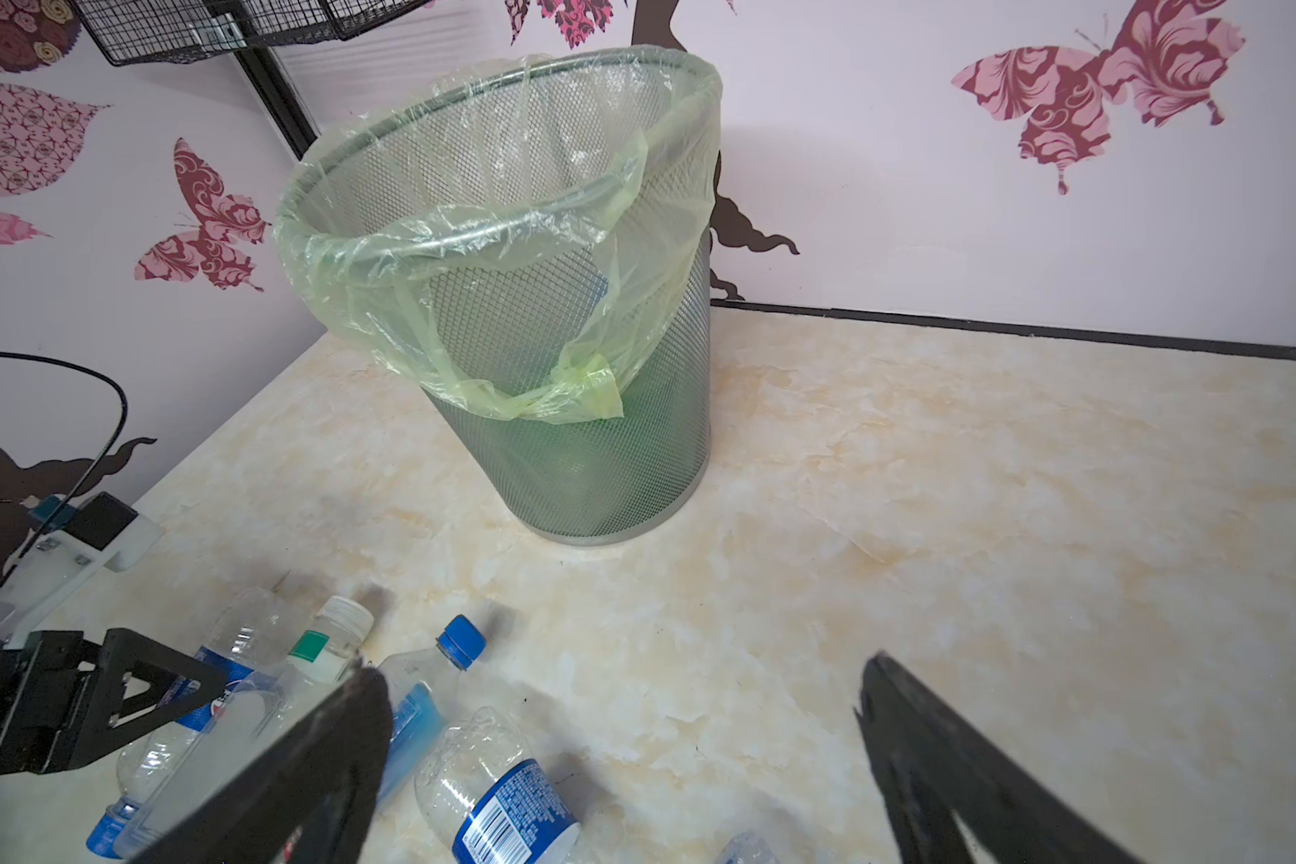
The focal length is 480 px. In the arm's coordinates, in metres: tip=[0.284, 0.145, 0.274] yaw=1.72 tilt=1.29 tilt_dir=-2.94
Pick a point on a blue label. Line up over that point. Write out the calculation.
Blue label: pixel (521, 817)
Going straight down, the gripper lands: below the image
Gap right in the image ≈ -0.093 m
Gap up in the image ≈ 0.015 m
Image right, in the arm's axes = (cos(yaw), sin(yaw)) = (cos(1.72), sin(1.72)) = (-0.149, 0.989)
Image up, in the arm's axes = (-sin(yaw), cos(yaw)) = (-0.989, -0.149)
Move = gap right × image right + gap up × image up = -0.093 × (-0.149, 0.989) + 0.015 × (-0.989, -0.149) = (-0.001, -0.094) m
Target = tip + move = (0.284, 0.145) + (-0.001, -0.094) = (0.283, 0.051) m
Distance to move = √((-0.001)² + (-0.094)²) = 0.094 m
Lined up to begin with (within 0.02 m)? 0.094 ≥ 0.02, so no
